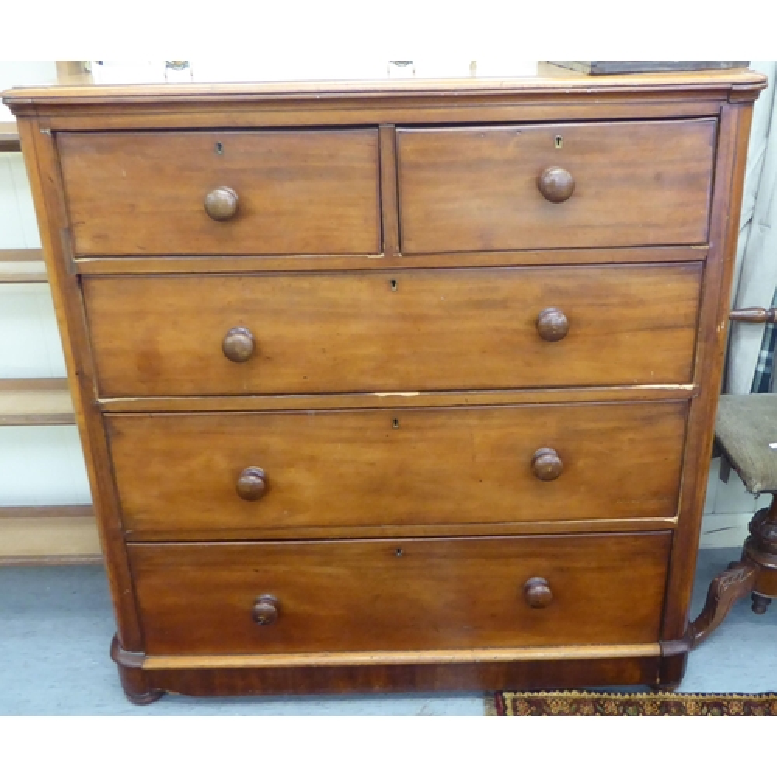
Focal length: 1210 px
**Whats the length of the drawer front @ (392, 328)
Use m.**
~0.98 metres

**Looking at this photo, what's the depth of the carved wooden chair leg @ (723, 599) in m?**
~2.33 metres

